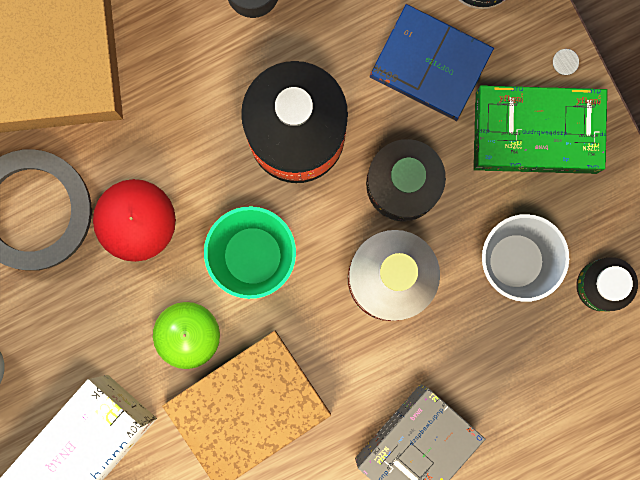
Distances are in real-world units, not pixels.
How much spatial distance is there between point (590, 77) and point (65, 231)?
0.499 metres

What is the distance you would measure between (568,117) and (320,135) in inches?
11.40

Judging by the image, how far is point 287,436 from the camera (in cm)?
230.1

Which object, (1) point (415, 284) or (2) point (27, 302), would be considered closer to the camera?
(1) point (415, 284)

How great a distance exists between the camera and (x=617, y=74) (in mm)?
3172

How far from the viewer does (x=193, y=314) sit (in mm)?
2316

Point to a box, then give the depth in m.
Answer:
(431, 62), 2.345 m

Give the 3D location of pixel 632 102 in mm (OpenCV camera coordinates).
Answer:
(382, -168, 3171)

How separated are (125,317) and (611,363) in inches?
17.52

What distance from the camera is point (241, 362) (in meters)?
2.303

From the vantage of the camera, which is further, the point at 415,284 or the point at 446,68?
the point at 446,68

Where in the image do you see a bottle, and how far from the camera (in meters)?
[295,121], 2.060 meters

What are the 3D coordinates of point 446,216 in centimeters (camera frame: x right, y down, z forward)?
(11.6, -2.1, 236.9)

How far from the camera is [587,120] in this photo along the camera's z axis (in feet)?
7.537

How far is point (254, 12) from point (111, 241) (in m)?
0.243

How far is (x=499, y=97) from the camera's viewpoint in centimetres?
229.8

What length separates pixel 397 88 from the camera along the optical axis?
2.346 metres

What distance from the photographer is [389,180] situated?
2247 millimetres
